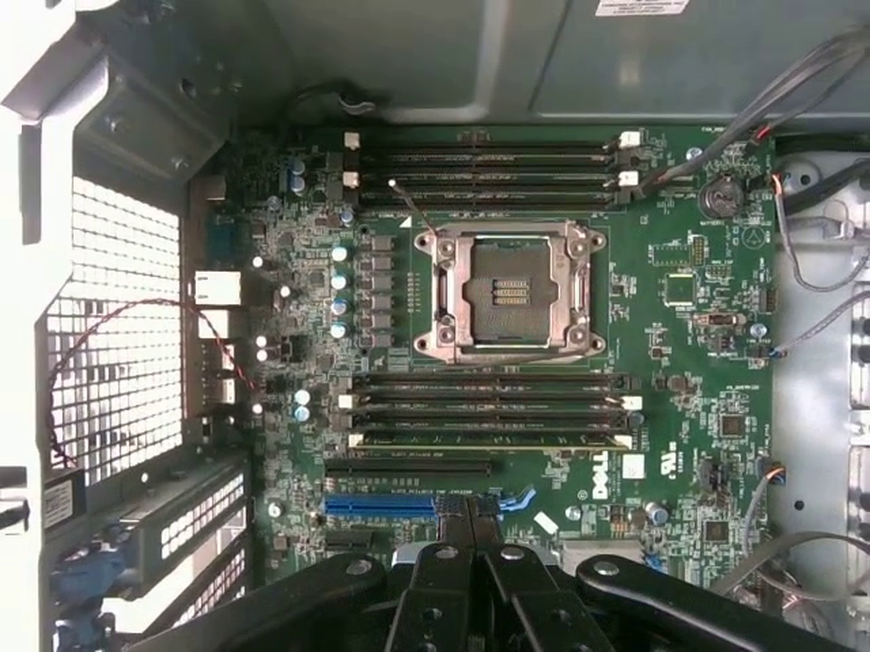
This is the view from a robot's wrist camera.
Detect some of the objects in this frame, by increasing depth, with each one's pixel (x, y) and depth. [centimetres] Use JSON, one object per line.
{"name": "gray cable", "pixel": [851, 46], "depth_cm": 20.3}
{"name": "gray cable", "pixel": [843, 307], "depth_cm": 23.3}
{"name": "gray cable", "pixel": [774, 548], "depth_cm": 27.9}
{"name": "black PCIe slot", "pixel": [335, 467], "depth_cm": 28.7}
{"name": "blue PCIe slot", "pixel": [369, 505], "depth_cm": 28.9}
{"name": "green computer motherboard", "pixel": [449, 309], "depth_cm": 29.0}
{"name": "black PCIe slot", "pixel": [510, 147], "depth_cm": 29.0}
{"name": "silver cylindrical capacitor", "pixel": [657, 514], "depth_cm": 29.1}
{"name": "black PCIe slot", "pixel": [409, 162], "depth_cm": 29.2}
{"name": "black PCIe slot", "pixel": [460, 397], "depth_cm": 29.3}
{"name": "black PCIe slot", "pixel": [456, 381], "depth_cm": 29.4}
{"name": "gray cable", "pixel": [859, 266], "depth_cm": 29.6}

